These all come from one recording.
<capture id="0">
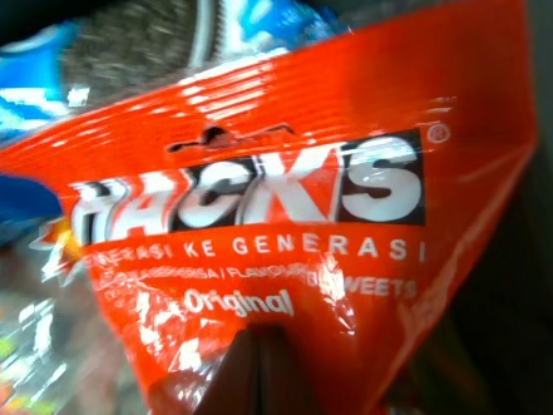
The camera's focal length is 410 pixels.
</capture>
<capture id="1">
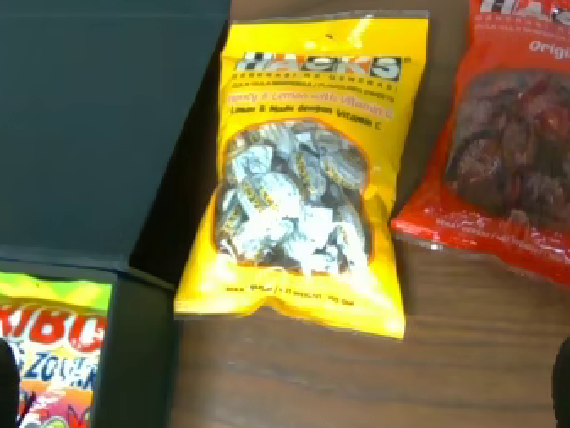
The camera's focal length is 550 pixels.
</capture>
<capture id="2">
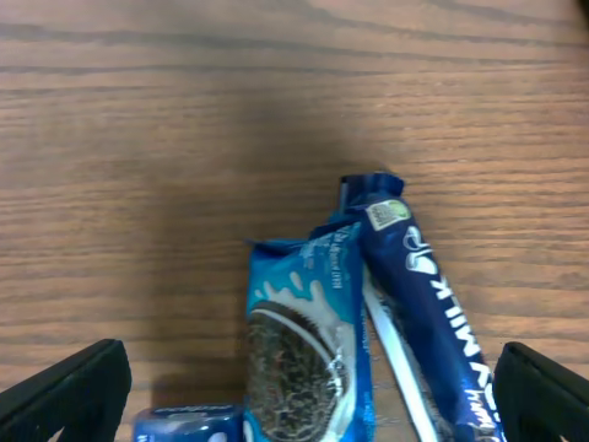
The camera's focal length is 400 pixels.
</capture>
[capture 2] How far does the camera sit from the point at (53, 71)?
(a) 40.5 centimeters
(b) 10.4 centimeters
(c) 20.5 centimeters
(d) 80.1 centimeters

(c)

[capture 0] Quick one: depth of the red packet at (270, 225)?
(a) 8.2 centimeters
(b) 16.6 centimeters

(a)

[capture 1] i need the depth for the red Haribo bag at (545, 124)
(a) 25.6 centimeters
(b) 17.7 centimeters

(a)

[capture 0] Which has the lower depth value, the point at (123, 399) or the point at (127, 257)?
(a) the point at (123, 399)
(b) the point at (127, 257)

(b)

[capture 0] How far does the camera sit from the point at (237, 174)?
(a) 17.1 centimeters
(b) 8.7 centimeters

(b)

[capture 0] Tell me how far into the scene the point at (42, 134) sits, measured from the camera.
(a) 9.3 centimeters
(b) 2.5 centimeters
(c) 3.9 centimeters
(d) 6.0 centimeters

(a)

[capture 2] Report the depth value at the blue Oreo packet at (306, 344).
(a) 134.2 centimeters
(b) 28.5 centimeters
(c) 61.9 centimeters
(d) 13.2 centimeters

(d)

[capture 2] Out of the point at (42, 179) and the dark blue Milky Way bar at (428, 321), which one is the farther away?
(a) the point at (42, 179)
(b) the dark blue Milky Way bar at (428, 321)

(a)

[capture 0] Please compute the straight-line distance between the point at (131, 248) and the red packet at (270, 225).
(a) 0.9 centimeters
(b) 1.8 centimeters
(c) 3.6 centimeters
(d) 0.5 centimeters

(c)

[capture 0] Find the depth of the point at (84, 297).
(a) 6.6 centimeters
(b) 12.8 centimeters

(b)

